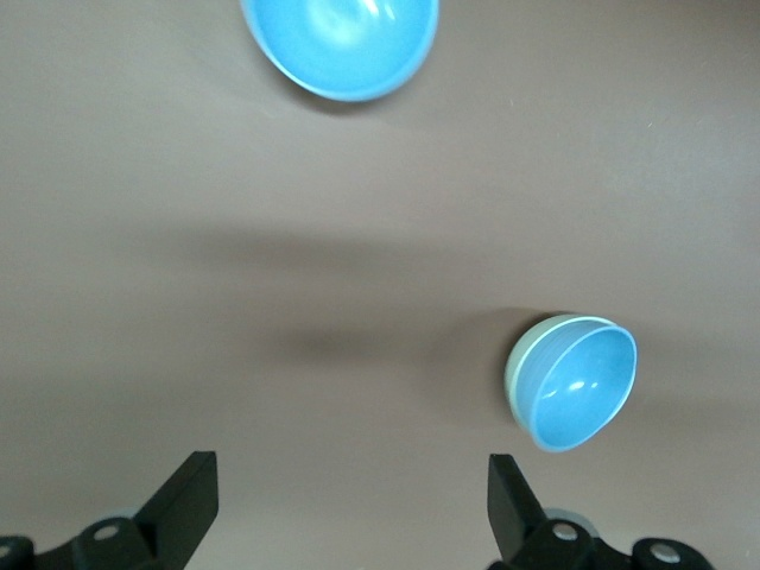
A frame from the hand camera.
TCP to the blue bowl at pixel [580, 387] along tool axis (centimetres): 31.1
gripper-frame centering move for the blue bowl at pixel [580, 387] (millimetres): 215 right, 67 down
